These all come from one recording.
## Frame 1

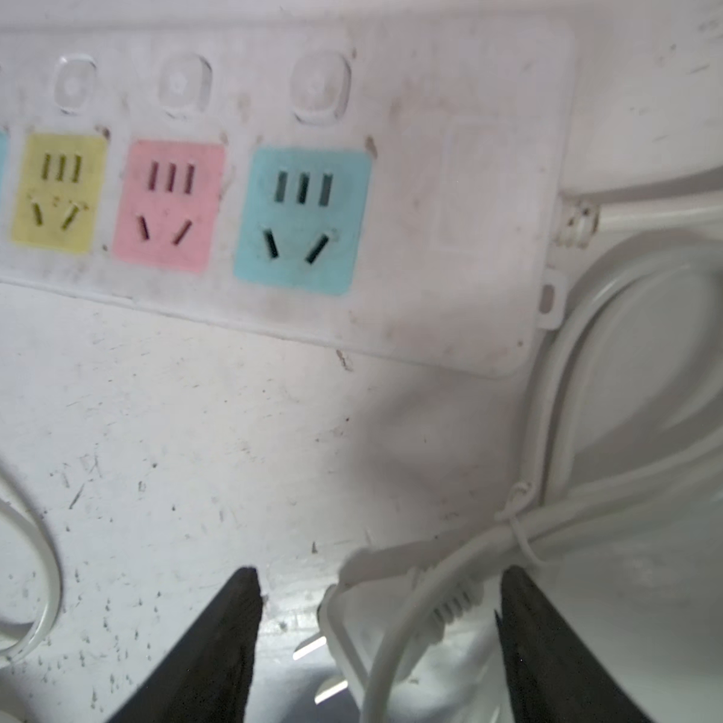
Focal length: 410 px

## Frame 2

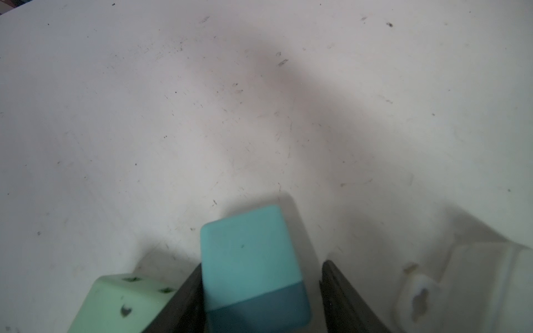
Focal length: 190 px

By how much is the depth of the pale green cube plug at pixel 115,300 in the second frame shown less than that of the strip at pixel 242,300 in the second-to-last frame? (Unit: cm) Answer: 3.4 centimetres.
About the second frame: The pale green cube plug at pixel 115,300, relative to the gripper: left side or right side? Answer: Left.
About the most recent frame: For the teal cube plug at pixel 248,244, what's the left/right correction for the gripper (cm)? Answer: Left by 0.7 centimetres.
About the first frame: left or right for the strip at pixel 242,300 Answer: Left.
